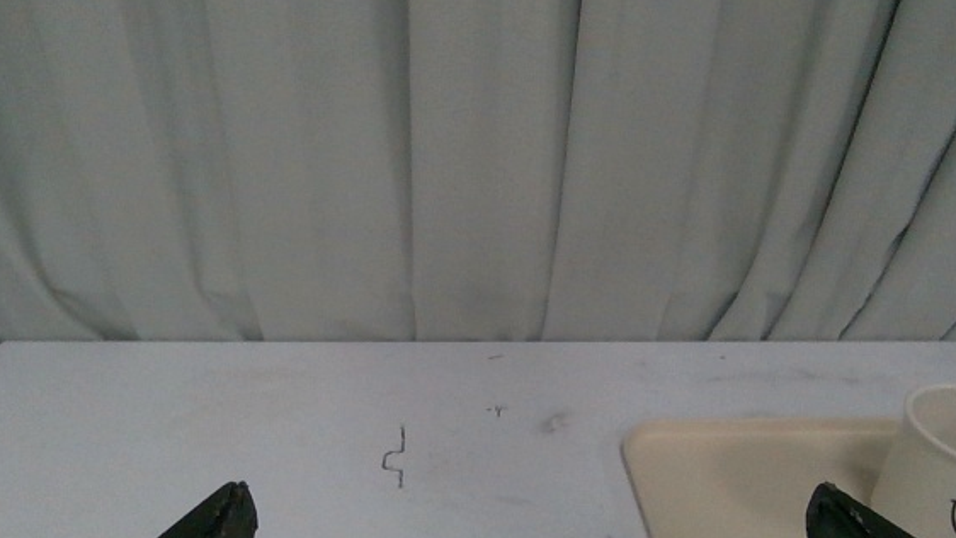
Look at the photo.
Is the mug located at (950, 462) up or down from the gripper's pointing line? down
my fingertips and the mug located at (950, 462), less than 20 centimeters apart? no
